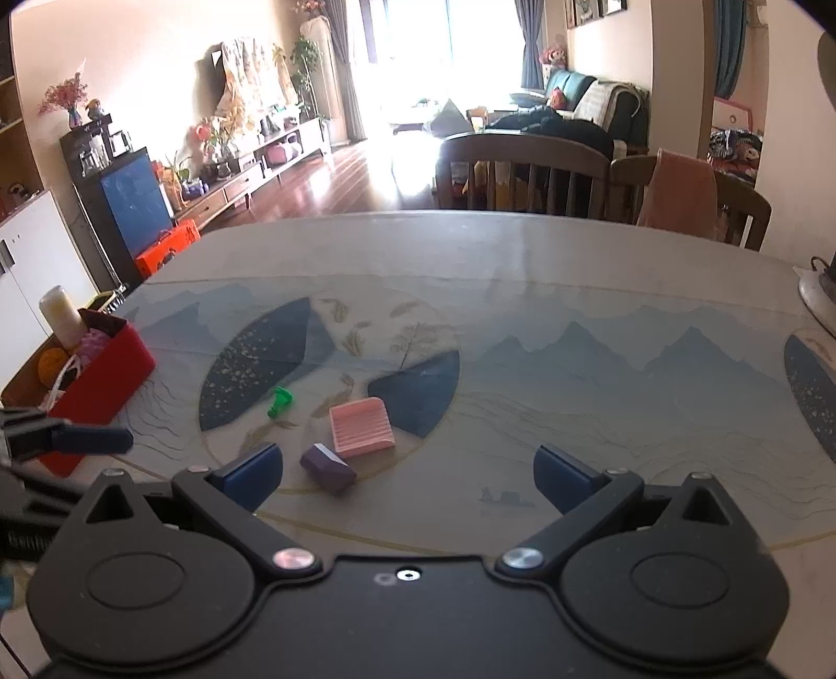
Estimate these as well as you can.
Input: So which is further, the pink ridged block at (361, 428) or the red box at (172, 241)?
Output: The red box
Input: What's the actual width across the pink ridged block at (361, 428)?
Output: 4.2 centimetres
